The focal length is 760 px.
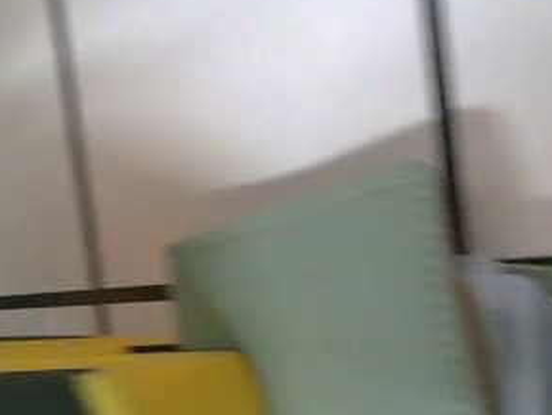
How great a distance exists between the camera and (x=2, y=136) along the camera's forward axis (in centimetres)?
21.4

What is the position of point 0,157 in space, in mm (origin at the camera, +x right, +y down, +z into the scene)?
(-73, -13, 215)

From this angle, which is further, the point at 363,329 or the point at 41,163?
the point at 41,163

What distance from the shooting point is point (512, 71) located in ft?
0.411

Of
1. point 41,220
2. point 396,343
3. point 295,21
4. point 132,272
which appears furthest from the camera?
point 41,220

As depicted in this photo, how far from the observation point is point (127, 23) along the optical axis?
18.2cm

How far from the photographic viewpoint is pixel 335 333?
0.137 metres

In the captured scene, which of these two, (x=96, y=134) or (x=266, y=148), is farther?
(x=96, y=134)

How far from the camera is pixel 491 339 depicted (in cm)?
12.2

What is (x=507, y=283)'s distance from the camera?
120 millimetres

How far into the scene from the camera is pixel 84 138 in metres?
0.194

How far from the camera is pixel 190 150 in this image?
0.564 ft

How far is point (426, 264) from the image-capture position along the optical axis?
0.126m

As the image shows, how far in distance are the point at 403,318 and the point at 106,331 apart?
9.3 centimetres

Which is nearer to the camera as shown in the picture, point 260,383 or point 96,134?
point 260,383

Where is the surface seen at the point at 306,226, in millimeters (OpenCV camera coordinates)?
(6, 4, 142)

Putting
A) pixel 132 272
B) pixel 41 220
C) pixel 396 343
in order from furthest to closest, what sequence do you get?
pixel 41 220
pixel 132 272
pixel 396 343

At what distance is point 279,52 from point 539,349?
78 mm

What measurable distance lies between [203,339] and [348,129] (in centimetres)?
5.2

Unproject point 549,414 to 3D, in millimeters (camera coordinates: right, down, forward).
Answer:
(45, 34, 117)

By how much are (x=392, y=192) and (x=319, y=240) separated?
17 mm

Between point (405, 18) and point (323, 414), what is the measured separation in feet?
0.244

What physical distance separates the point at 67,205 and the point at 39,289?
0.027 meters
